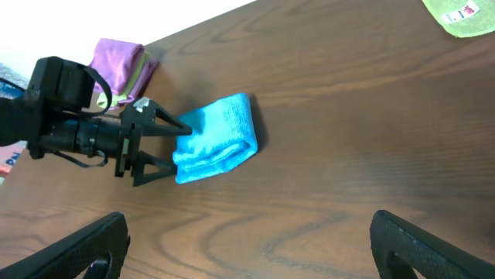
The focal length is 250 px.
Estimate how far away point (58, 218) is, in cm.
54.2
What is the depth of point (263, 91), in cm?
45.1
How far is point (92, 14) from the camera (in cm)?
73.0
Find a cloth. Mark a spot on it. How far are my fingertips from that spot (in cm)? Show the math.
Where the fingertips would meet: pixel (244, 230), depth ~ 9.5 cm
Cloth: pixel (220, 139), depth ~ 38.3 cm
Ahead = object depth - fingertip depth = 38.3 - 9.5 = 28.8 cm
Right of the fingertips ~ -3.7 cm
Down from the fingertips ~ -3.3 cm
Total distance = sqrt(ahead**2 + right**2 + down**2) = sqrt(28.8**2 + (-3.7)**2 + (-3.3)**2) = 29.2 cm
